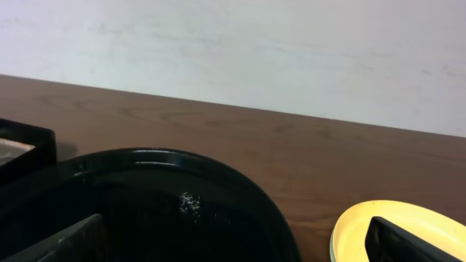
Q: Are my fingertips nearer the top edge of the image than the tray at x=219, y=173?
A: No.
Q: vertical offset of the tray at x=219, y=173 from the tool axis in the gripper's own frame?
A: Move 123 millimetres down.
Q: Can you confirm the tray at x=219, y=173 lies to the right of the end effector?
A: No
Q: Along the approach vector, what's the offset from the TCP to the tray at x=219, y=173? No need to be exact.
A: Around 249 millimetres forward.
